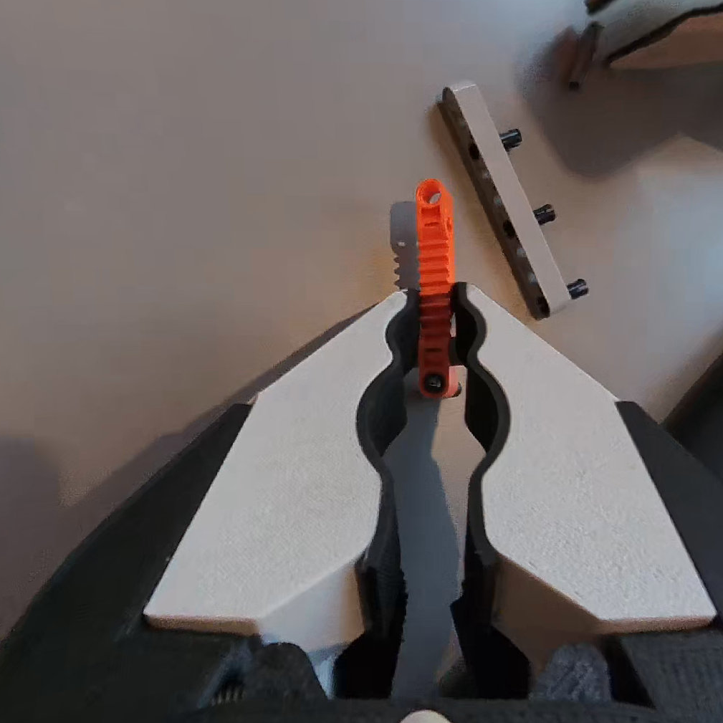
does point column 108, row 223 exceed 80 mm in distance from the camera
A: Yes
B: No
A

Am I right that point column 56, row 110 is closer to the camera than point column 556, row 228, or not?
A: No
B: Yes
B

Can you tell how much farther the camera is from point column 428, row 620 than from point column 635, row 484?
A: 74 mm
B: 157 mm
A

